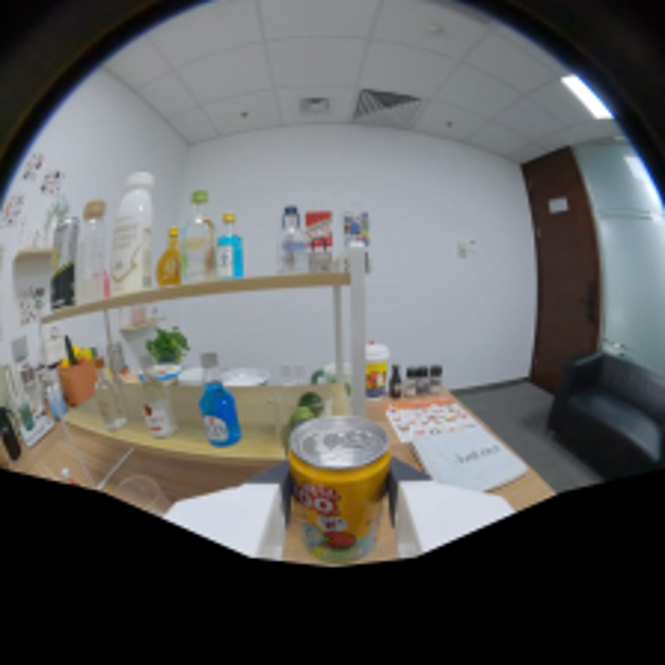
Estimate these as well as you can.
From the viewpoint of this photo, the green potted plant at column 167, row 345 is 130.9 centimeters away.
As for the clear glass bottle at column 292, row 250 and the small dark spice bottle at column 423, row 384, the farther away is the small dark spice bottle.
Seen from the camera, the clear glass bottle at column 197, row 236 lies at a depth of 20.2 centimeters.
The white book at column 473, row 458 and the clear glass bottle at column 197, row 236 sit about 52.2 centimeters from each other.
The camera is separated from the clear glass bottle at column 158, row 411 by 23.4 centimeters.
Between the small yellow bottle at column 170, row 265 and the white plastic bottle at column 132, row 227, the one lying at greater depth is the small yellow bottle.
